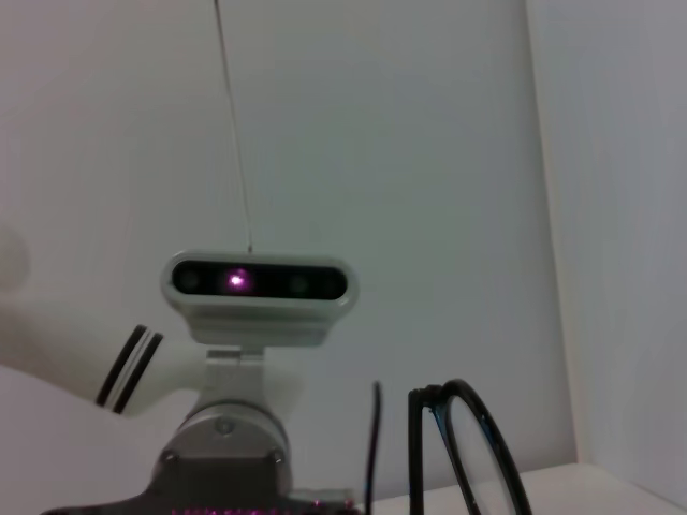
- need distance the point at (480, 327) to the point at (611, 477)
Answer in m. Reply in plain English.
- It's about 0.213 meters.
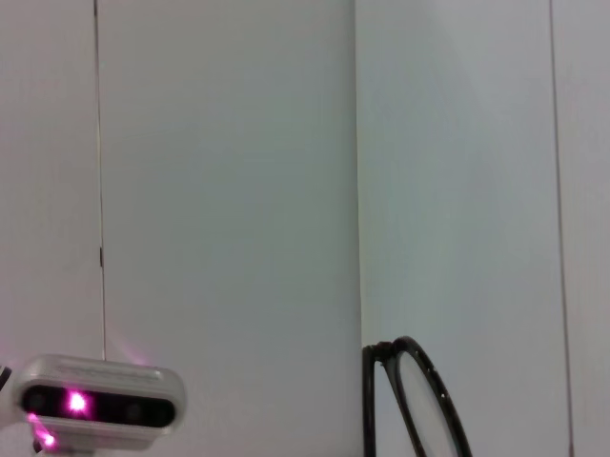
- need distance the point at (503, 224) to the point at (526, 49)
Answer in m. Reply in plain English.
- It's about 0.183 meters.
